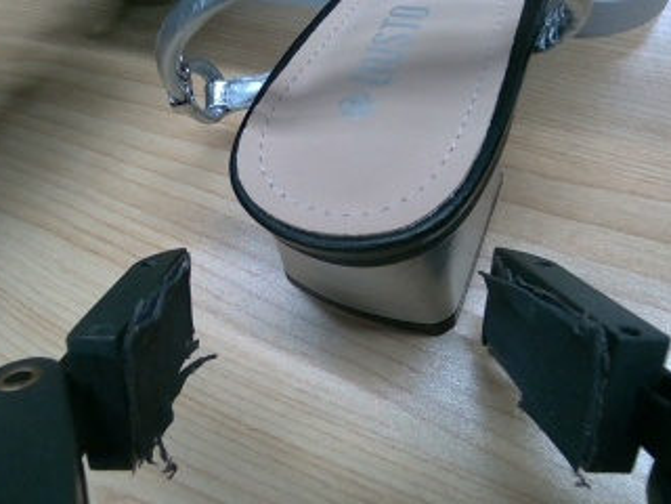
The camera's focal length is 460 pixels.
Q: Between the surface at (642, 274) and the surface at (529, 347), which is at greater depth?
(A) the surface at (529, 347)
(B) the surface at (642, 274)
A: B
Q: Between the surface at (619, 326) and the surface at (307, 139), which is at greater depth?
(A) the surface at (307, 139)
(B) the surface at (619, 326)
A: A
Q: Between the surface at (531, 372) and the surface at (200, 402), which is at greater depth?
(A) the surface at (200, 402)
(B) the surface at (531, 372)
A: A
Q: Estimate the real-world distance between the surface at (122, 391) and the surface at (529, 347).
(A) 6.8 cm
(B) 3.5 cm
A: A
